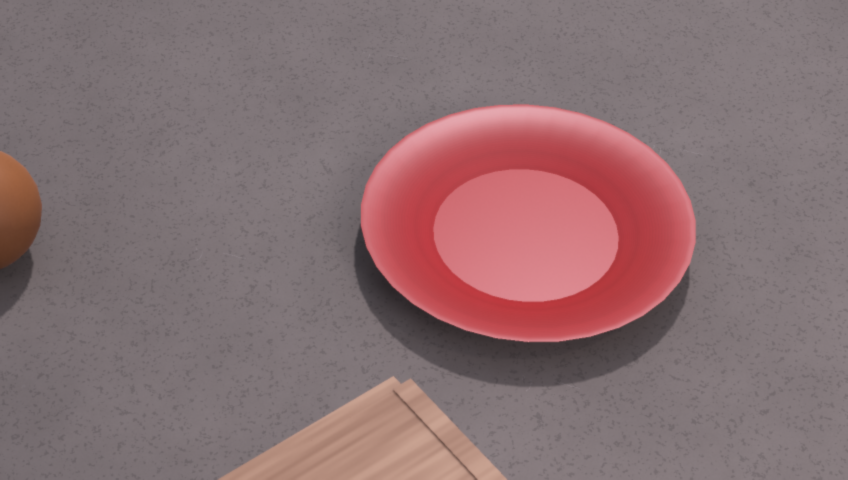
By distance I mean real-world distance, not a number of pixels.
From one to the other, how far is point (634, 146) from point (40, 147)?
0.293 metres

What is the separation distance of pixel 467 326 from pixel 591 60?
0.216m

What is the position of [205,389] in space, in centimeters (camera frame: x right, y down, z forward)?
(-9.2, 6.3, 57.4)

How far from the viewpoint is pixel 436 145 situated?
0.663 metres

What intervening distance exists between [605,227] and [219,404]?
19.9cm

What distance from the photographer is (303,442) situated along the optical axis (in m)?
0.329

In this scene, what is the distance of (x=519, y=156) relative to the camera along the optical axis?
2.190ft

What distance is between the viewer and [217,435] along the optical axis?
558mm

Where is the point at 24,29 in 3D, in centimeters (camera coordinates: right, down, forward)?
(-21.8, -11.5, 74.3)

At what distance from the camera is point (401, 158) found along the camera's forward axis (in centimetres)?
65.3

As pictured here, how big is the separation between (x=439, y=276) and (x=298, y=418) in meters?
0.094

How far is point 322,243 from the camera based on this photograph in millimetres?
634

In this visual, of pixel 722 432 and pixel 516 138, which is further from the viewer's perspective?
pixel 516 138

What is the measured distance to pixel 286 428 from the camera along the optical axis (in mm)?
561

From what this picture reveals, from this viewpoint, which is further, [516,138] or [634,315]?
[516,138]

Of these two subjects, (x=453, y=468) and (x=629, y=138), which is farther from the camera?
(x=629, y=138)

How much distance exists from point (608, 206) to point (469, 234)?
6.9 centimetres

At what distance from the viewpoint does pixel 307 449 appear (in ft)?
1.076

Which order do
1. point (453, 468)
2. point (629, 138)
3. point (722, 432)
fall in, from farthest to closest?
1. point (629, 138)
2. point (722, 432)
3. point (453, 468)

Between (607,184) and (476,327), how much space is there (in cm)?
11.9

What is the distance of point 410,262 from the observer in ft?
2.002

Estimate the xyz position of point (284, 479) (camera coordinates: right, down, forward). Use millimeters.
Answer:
(-33, 57, 322)

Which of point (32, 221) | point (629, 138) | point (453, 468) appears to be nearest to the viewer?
point (453, 468)
